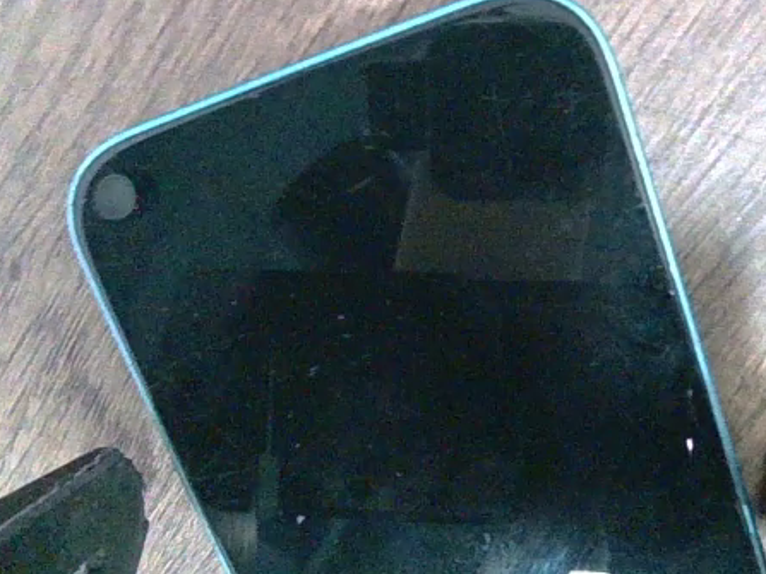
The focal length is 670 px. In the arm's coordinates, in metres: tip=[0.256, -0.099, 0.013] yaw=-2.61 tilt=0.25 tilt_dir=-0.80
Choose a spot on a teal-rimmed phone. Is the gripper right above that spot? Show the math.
Teal-rimmed phone: at (415, 338)
Where the gripper would land: (454, 493)
Gap right in the picture ≈ -0.004 m
Gap up in the picture ≈ 0.024 m
Picture right, in the arm's axes = (cos(yaw), sin(yaw)) = (cos(-2.61), sin(-2.61)) = (-0.862, -0.507)
Picture up, in the arm's axes = (-sin(yaw), cos(yaw)) = (0.507, -0.862)
Move = gap right × picture right + gap up × picture up = -0.004 × (-0.862, -0.507) + 0.024 × (0.507, -0.862) = (0.016, -0.019) m
Goal = tip + move = (0.256, -0.099) + (0.016, -0.019) = (0.272, -0.118) m
Distance to move = √(0.016² + (-0.019)²) = 0.025 m
Lined up (within 0.02 m)? 0.025 ≥ 0.02, so no
